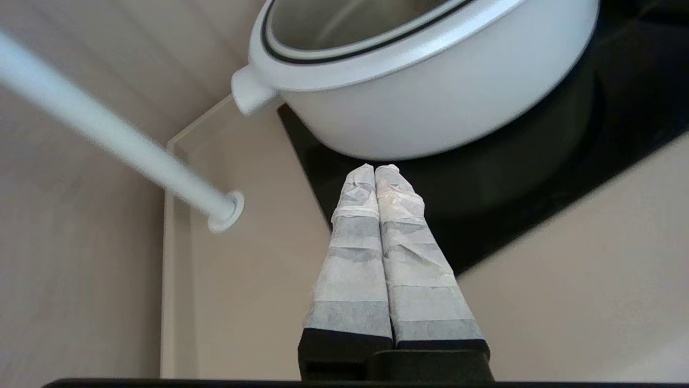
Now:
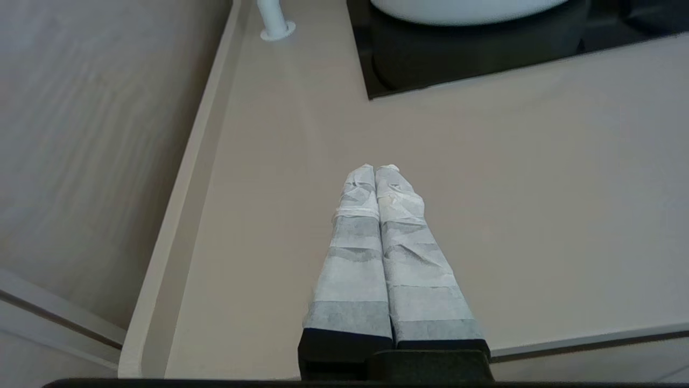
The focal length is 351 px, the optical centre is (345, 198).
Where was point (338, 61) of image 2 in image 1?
[312, 249]
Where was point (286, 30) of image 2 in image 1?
[235, 210]
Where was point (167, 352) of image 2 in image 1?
out of view
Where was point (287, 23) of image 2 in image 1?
[234, 198]
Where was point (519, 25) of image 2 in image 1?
[527, 124]
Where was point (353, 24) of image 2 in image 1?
[310, 177]
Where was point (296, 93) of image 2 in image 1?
[275, 325]
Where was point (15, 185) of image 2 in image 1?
out of view
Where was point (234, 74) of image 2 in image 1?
[192, 301]
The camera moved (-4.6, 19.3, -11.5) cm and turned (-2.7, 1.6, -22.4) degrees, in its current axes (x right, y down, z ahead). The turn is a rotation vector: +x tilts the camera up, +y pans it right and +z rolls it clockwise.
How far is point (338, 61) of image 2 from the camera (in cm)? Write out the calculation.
In image 1: (312, 249)
Lens distortion: small
Without the rotation = (312, 249) rotated by (2.7, -1.6, 22.4) degrees = (289, 215)
Parallax in y = 215 - 61 = 154 px
Pixels from centre = 215 - 198 = 17 px
Depth = (focal length × move down - pixels from centre × move ahead) / parallax = (351 × 19.3 - 17 × (-11.5)) / 154 = (6774.3 - (-195.5)) / 154 = 6969.8 / 154 = 45.3 cm
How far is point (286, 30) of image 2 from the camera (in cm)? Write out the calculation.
In image 1: (235, 210)
Lens distortion: small
Without the rotation = (235, 210) rotated by (2.7, -1.6, 22.4) degrees = (231, 149)
Parallax in y = 149 - 30 = 119 px
Pixels from centre = 149 - 198 = -49 px
Depth = (focal length × move down - pixels from centre × move ahead) / parallax = (351 × 19.3 - (-49) × (-11.5)) / 119 = (6774.3 - 563.5) / 119 = 6210.8 / 119 = 52.2 cm
